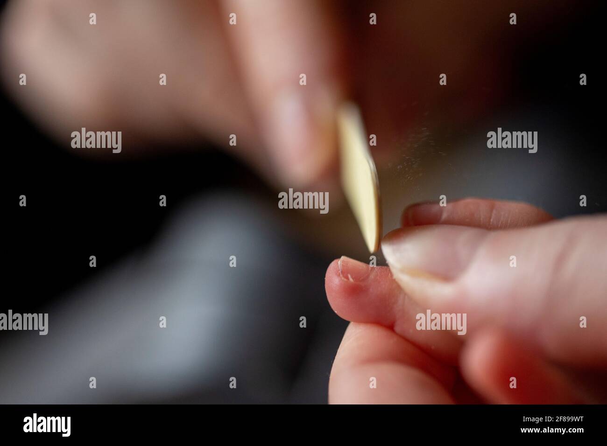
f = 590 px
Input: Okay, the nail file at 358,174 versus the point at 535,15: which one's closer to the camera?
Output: The nail file at 358,174
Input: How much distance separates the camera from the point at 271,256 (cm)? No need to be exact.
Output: 15 cm
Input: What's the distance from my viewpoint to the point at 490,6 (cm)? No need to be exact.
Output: 13 cm
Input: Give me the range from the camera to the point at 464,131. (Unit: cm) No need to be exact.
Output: 13 cm
